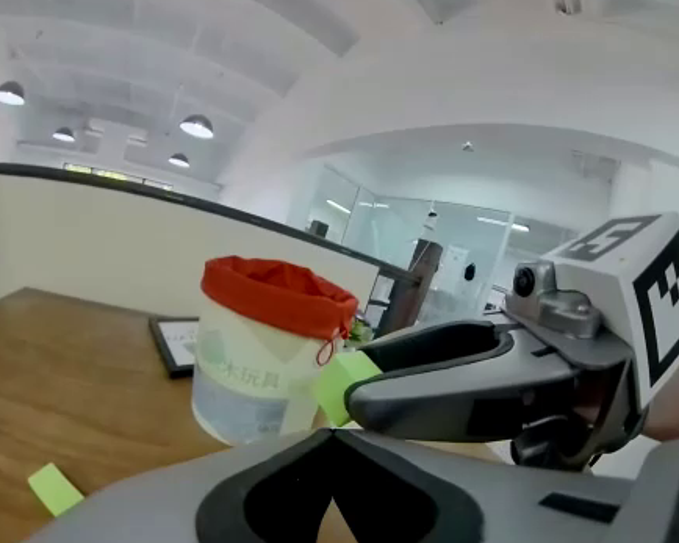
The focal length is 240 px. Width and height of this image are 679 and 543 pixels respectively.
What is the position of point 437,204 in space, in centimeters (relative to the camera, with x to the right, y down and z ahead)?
(154.5, -110.1, 364.9)

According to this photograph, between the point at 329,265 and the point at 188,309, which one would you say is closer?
the point at 188,309

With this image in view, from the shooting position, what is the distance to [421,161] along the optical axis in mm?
3683

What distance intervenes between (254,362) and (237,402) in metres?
0.055

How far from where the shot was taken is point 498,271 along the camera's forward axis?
9.694ft

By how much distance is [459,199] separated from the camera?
3.355 metres

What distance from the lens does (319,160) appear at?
140.27 inches

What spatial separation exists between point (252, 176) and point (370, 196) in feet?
7.095

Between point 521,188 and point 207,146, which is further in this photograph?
point 207,146

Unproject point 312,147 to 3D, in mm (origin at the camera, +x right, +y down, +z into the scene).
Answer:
(-338, -1595, 2931)

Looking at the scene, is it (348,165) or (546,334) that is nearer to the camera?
(546,334)

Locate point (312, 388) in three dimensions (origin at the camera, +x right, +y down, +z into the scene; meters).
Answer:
(-0.030, 0.127, 0.234)

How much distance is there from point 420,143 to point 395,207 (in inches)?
80.89

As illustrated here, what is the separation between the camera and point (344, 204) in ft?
13.605

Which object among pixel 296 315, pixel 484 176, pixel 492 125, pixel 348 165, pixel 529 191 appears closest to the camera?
pixel 296 315

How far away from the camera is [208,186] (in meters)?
5.219

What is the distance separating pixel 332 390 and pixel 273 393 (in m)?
0.128

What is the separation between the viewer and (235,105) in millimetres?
3972

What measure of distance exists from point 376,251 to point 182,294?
12.572ft

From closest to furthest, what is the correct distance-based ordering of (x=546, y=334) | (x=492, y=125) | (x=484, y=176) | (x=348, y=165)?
(x=546, y=334)
(x=492, y=125)
(x=484, y=176)
(x=348, y=165)

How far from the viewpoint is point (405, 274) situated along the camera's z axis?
1.466 meters

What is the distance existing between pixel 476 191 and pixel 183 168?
6.021m

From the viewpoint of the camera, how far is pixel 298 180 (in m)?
3.451
